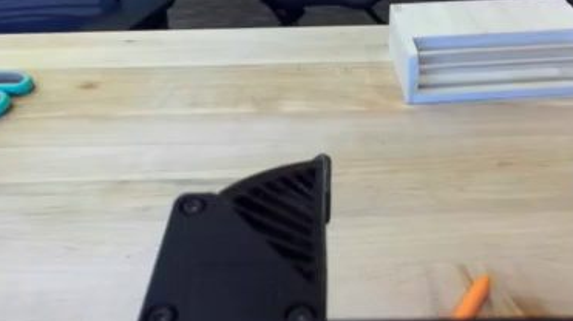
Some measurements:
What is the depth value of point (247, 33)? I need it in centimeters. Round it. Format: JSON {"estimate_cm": 65}
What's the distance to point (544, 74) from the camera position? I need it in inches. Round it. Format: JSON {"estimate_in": 20}
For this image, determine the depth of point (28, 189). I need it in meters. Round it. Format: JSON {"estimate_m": 0.46}
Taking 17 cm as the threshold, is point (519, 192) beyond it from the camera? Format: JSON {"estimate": true}
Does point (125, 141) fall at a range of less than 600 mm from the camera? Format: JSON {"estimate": true}
